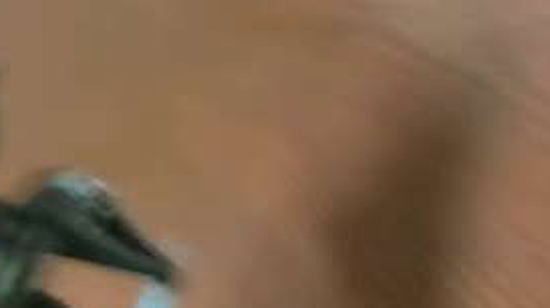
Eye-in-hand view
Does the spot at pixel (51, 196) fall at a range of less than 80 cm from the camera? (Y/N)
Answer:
Y.
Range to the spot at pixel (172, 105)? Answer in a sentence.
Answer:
In camera coordinates, the spot at pixel (172, 105) has a depth of 97.6 cm.
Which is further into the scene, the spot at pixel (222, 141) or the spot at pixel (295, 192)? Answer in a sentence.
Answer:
Out of the spot at pixel (222, 141) and the spot at pixel (295, 192), the one further from the camera is the spot at pixel (222, 141).
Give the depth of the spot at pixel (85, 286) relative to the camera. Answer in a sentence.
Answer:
The camera sees the spot at pixel (85, 286) at a depth of 85.4 cm.
